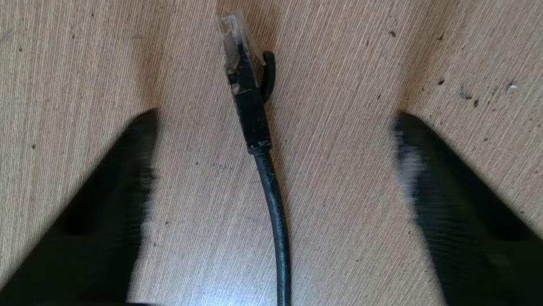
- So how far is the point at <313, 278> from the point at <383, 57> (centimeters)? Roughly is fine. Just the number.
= 9
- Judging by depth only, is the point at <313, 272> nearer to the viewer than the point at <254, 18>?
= nope
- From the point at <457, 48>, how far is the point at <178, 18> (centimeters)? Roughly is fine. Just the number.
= 8
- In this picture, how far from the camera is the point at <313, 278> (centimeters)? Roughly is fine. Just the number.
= 15
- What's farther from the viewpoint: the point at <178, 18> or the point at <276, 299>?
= point at <276, 299>
